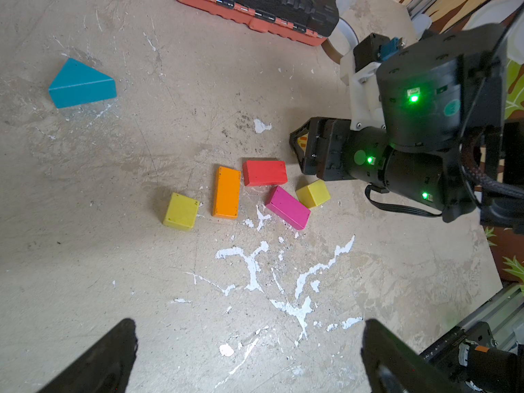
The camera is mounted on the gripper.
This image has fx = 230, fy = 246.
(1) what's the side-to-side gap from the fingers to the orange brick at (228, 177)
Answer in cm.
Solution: Left 2.2 centimeters
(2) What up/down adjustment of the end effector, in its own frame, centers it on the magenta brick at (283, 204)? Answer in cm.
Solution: Down 5.3 centimeters
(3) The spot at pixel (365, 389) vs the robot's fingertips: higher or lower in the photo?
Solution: Lower
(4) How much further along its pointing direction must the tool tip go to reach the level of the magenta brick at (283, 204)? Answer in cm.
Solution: 21.3 centimeters
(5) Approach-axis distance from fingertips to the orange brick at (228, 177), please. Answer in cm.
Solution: 20.7 centimeters
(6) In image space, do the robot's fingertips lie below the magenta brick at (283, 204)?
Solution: Yes
